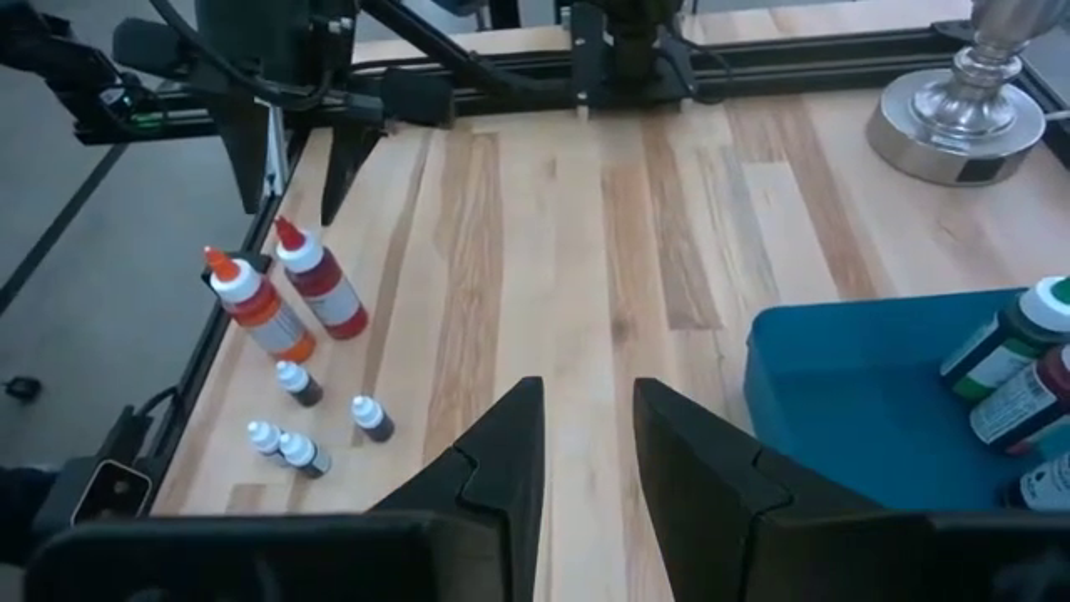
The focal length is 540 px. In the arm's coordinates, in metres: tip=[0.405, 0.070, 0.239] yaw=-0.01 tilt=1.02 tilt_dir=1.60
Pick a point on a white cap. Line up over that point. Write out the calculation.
White cap: at (1045, 310)
Spot straight below the gripper: below the image
Offset right in the image ~ 0.251 m
Offset up in the image ~ 0.121 m
Image right, in the arm's axes = (cos(yaw), sin(yaw)) = (cos(-0.01), sin(-0.01)) = (1.000, -0.010)
Image up, in the arm's axes = (-sin(yaw), cos(yaw)) = (0.010, 1.000)
Move = offset right * image right + offset up * image up = 0.251 * (1.000, -0.010) + 0.121 * (0.010, 1.000) = (0.252, 0.118) m
Target = tip + move = (0.405, 0.070) + (0.252, 0.118) = (0.657, 0.188) m
Distance to move = sqrt(0.252**2 + 0.118**2) = 0.278 m
Lined up before the move (within 0.02 m)? 0.278 >= 0.02, so no
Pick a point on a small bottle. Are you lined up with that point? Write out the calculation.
Small bottle: at (254, 303)
Spot straight below the gripper: below the image
Offset right in the image ~ -0.216 m
Offset up in the image ~ 0.173 m
Image right, in the arm's axes = (cos(yaw), sin(yaw)) = (cos(-0.01), sin(-0.01)) = (1.000, -0.010)
Image up, in the arm's axes = (-sin(yaw), cos(yaw)) = (0.010, 1.000)
Move = offset right * image right + offset up * image up = -0.216 * (1.000, -0.010) + 0.173 * (0.010, 1.000) = (-0.214, 0.175) m
Target = tip + move = (0.405, 0.070) + (-0.214, 0.175) = (0.191, 0.245) m
Distance to move = sqrt((-0.214)**2 + 0.175**2) = 0.276 m
Lined up (within 0.02 m)? 0.276 >= 0.02, so no
